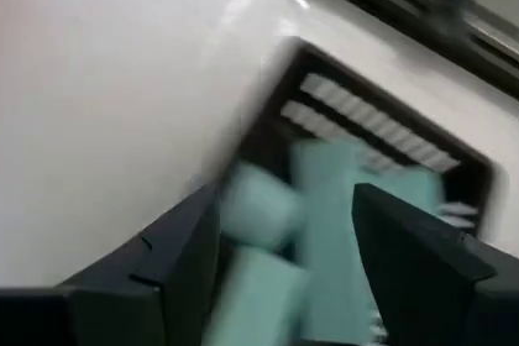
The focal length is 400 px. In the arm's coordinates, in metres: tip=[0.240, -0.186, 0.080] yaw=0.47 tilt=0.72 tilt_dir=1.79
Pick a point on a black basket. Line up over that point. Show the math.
Black basket: pixel (384, 121)
Where the gripper would land: (250, 231)
Gap right in the image: about 0.062 m
Gap up in the image: about 0.051 m
Image right, in the arm's axes = (cos(yaw), sin(yaw)) = (cos(0.47), sin(0.47)) = (0.892, 0.453)
Image up, in the arm's axes = (-sin(yaw), cos(yaw)) = (-0.453, 0.892)
Move = gap right * image right + gap up * image up = 0.062 * (0.892, 0.453) + 0.051 * (-0.453, 0.892) = (0.032, 0.074) m
New position = tip + move = (0.240, -0.186) + (0.032, 0.074) = (0.272, -0.112) m
Length of the move = sqrt(0.032^2 + 0.074^2) = 0.081 m
Lined up before the move (within 0.02 m)? 0.081 >= 0.02, so no
